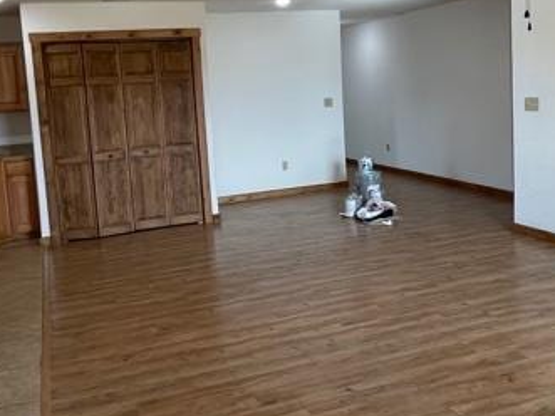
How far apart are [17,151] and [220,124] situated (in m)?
2.37

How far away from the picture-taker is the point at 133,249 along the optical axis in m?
5.58

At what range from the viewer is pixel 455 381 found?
9.41ft

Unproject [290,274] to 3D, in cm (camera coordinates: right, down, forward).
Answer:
(11, 50, 457)

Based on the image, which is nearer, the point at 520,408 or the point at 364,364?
the point at 520,408

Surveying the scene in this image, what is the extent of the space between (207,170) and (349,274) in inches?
98.1

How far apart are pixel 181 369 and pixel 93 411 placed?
19.7 inches

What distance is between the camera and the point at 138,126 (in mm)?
6100

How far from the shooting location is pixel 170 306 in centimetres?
406

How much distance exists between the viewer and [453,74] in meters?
7.35

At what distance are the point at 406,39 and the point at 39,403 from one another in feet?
22.8

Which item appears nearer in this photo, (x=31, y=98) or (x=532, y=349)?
(x=532, y=349)

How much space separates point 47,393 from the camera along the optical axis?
3.02 metres

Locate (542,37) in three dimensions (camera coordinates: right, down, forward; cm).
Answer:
(228, -146, 478)

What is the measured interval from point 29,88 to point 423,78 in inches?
202

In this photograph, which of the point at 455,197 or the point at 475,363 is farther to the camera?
the point at 455,197

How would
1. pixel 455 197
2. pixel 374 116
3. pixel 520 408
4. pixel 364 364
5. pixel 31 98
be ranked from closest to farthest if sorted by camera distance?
pixel 520 408 → pixel 364 364 → pixel 31 98 → pixel 455 197 → pixel 374 116

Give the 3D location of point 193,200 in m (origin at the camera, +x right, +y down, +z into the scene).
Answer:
(-0.93, -0.10, 6.43)

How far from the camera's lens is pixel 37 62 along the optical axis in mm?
5582

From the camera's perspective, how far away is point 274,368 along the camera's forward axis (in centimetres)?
311

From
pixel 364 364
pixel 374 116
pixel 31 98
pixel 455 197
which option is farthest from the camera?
pixel 374 116

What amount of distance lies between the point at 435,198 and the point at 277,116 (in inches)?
88.6

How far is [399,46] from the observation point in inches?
329
